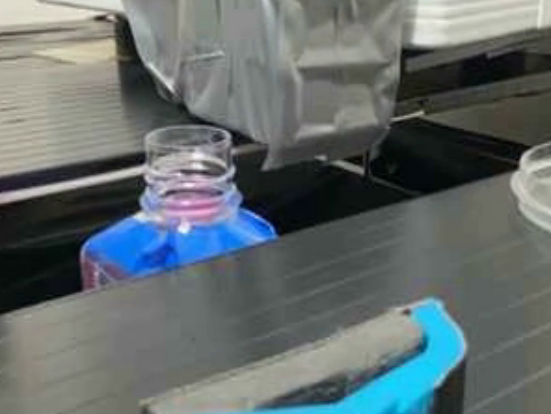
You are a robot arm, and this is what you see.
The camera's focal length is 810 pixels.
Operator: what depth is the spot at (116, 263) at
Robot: 317 millimeters from the camera.
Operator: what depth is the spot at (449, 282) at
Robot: 267 millimeters from the camera.
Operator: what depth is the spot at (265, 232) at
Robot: 321 millimeters from the camera.
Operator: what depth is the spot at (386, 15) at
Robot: 438 millimeters from the camera.
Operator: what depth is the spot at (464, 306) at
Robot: 250 millimeters from the camera.
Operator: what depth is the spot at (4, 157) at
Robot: 411 millimeters from the camera.
